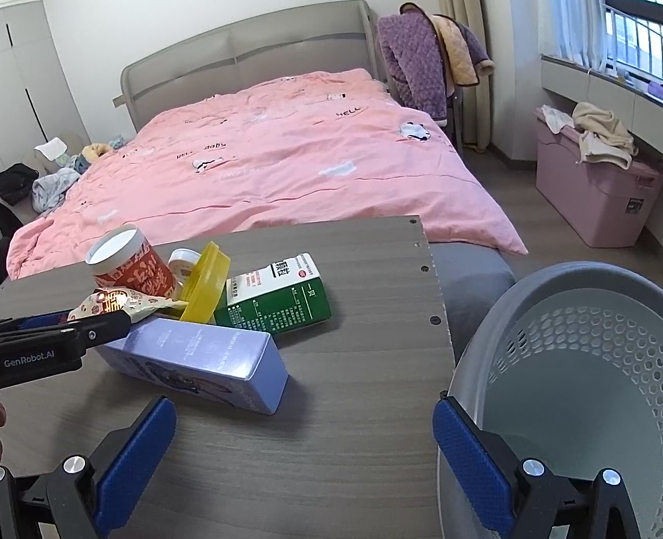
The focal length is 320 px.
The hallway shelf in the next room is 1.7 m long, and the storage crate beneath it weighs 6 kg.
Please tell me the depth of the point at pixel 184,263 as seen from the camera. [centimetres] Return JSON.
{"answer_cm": 25.3}

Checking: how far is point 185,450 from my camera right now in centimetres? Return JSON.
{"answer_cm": 15.9}

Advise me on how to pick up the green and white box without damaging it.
Grip it gently across its narrower sides so the cardboard doesn't get crushed.

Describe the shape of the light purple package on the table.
It is a long rectangular box.

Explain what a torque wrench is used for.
It is used to tighten bolts or nuts to a specific torque.

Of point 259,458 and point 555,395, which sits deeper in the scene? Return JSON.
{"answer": "point 555,395"}

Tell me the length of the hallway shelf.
1.7 m

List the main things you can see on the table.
A paper cup, a wrapper, a yellow lid, a green and white box, and a light purple box.

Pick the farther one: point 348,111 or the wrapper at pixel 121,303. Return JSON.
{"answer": "point 348,111"}

